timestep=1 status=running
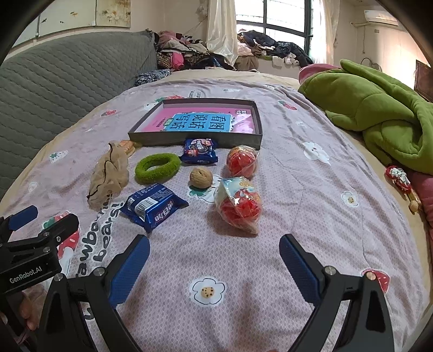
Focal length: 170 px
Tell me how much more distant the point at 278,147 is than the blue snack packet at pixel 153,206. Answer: 5.8 inches
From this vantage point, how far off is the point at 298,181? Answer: 10.1 inches
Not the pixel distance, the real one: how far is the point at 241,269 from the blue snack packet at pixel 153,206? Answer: 4.7 inches
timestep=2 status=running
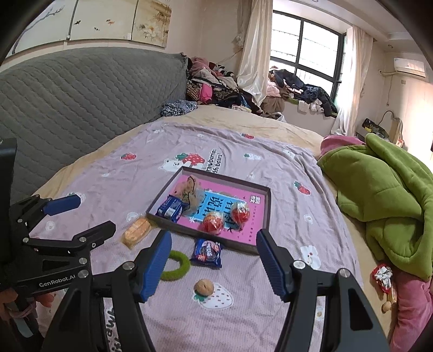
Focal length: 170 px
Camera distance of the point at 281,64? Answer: 91.0 inches
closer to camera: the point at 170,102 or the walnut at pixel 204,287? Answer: the walnut at pixel 204,287
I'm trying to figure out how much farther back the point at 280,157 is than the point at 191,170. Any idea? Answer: 7.2 inches
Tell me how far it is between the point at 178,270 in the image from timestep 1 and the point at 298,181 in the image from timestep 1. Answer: 9.0 inches
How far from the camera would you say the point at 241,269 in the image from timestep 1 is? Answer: 6.0 inches
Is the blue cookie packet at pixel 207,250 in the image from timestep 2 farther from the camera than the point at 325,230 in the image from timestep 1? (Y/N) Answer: Y
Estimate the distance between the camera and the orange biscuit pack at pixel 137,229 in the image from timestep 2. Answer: 13.8 inches
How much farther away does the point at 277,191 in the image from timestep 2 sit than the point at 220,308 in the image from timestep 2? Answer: 11.6 inches
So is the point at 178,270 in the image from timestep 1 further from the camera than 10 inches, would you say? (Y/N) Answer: N
